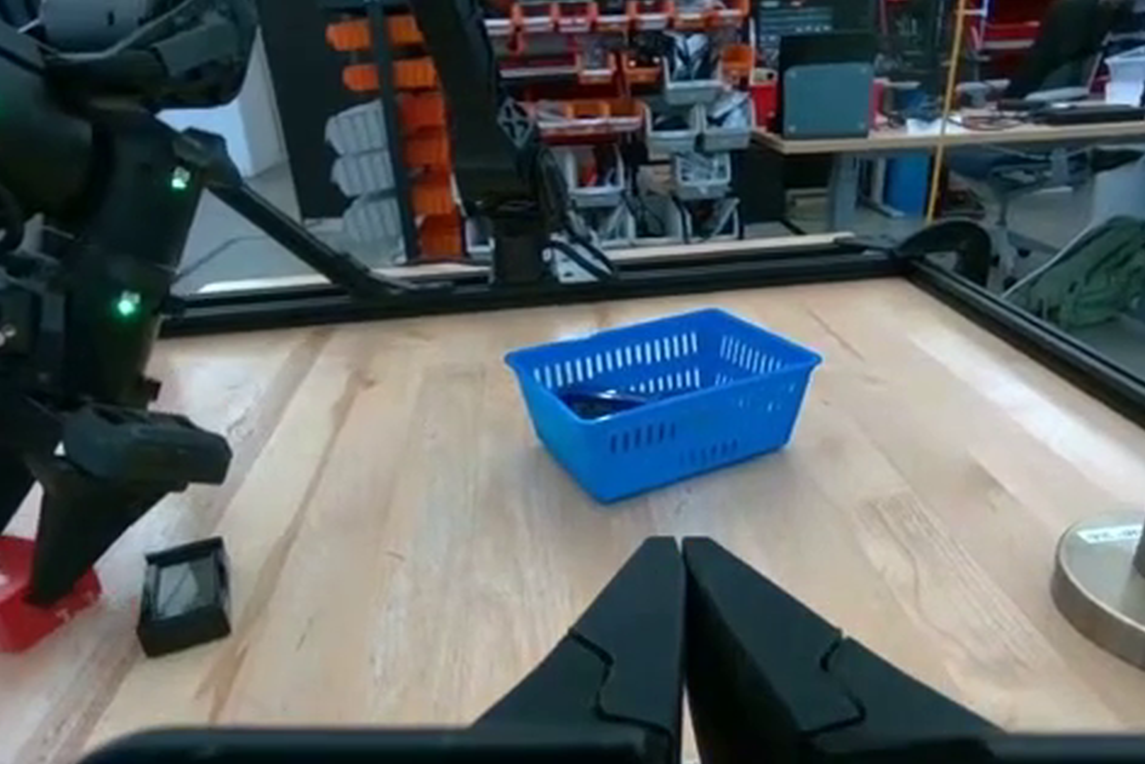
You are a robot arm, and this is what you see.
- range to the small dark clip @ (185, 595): 13.6 inches
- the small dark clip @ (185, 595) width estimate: 1.6 inches
